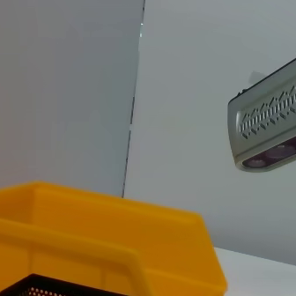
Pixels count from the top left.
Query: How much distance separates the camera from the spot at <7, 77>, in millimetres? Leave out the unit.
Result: 588
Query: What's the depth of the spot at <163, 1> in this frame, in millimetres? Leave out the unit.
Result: 865
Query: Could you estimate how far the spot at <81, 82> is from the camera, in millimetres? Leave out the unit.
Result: 725
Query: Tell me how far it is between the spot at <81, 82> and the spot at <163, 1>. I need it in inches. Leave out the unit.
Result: 9.2
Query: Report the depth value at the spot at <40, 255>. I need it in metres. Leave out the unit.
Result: 0.411
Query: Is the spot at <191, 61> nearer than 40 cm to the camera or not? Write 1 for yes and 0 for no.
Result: 0
